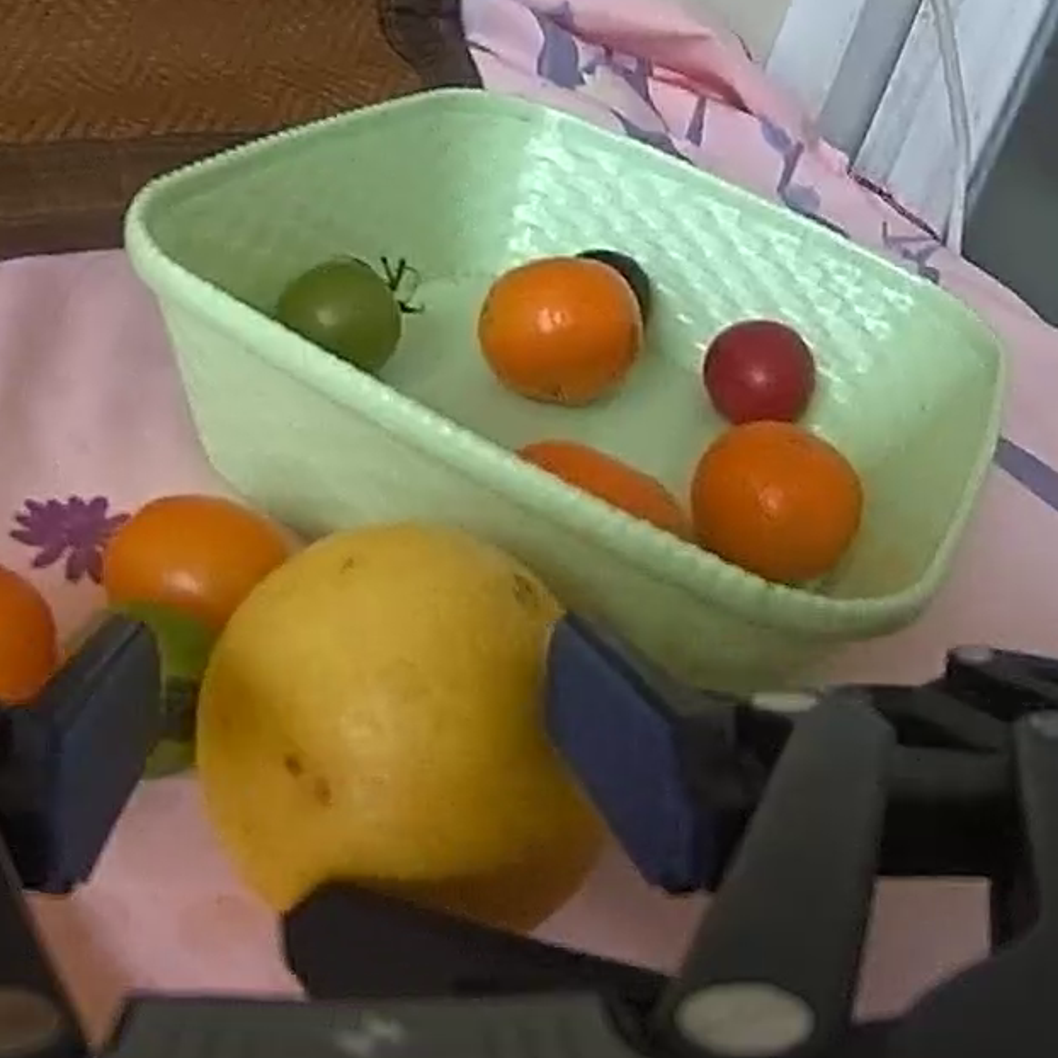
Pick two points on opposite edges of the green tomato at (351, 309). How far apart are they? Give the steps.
Actual span ≈ 2.8 cm
Opposite edges: (296, 279), (400, 337)
Apparent span = √((400 − 296)² + (337 − 279)²) = 119 px
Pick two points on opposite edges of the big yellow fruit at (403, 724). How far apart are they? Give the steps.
Actual span ≈ 4.7 cm
Opposite edges: (390, 888), (419, 524)
Apparent span = √((419 − 390)² + (888 − 524)²) = 365 px
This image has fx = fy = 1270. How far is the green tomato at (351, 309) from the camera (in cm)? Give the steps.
Distance from the camera = focal length × actual span ÷ apparent span = 1270 × 2.8 ÷ 119 = 29.9 cm
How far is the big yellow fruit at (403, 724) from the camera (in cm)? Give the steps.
Distance from the camera = focal length × actual span ÷ apparent span = 1270 × 4.7 ÷ 365 = 16.4 cm
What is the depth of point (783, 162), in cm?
52.8
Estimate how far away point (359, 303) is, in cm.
29.3
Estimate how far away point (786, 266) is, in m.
0.335
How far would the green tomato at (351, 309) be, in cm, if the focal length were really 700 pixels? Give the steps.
Distance from the camera = focal length × actual span ÷ apparent span = 700 × 2.8 ÷ 119 = 16.5 cm
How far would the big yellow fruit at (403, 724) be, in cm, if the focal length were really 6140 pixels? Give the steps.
Distance from the camera = focal length × actual span ÷ apparent span = 6140 × 4.7 ÷ 365 = 79.1 cm
